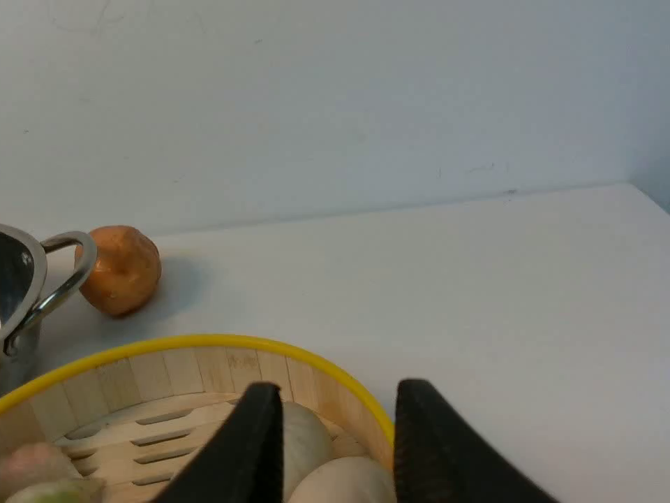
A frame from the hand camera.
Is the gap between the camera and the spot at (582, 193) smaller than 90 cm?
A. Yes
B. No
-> A.
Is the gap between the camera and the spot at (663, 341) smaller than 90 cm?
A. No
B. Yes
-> B.
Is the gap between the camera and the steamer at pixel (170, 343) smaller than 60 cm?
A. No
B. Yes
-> B.
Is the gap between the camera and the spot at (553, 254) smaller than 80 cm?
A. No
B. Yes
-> B.
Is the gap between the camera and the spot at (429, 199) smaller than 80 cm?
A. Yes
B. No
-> A.
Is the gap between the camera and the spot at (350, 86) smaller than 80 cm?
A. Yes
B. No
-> A.
